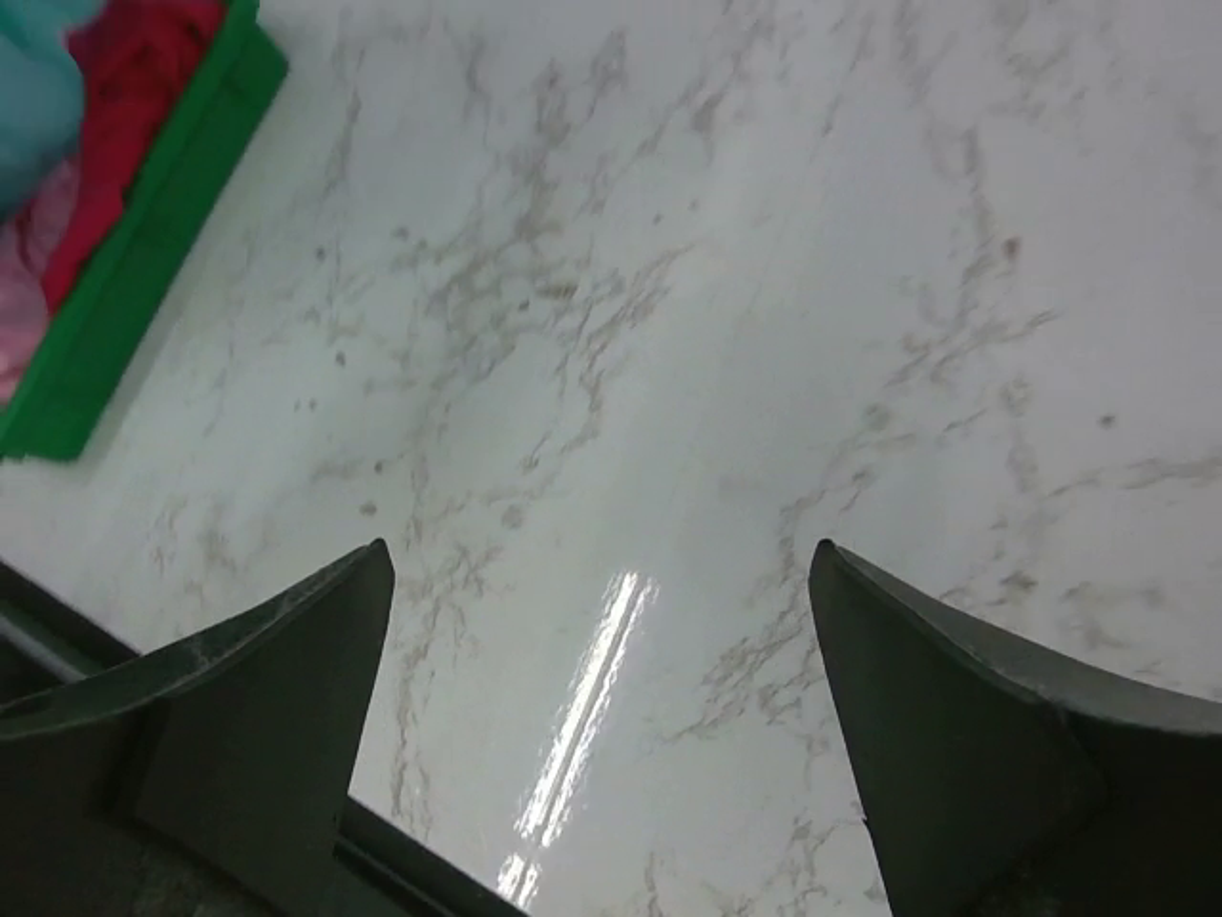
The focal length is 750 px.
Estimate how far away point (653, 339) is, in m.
0.410
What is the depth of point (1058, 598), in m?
0.316
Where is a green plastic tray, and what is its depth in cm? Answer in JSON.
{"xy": [73, 373], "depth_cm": 49.5}
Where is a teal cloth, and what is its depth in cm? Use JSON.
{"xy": [41, 77], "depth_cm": 46.4}
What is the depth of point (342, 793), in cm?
12.3
